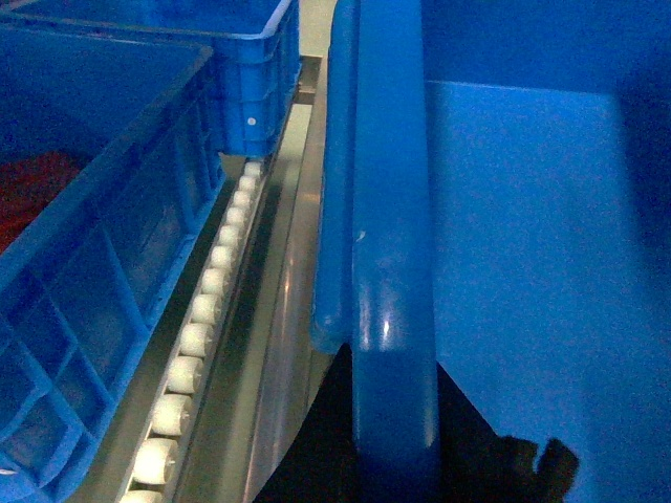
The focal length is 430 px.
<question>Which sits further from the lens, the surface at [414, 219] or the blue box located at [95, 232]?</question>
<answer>It would be the blue box located at [95, 232].</answer>
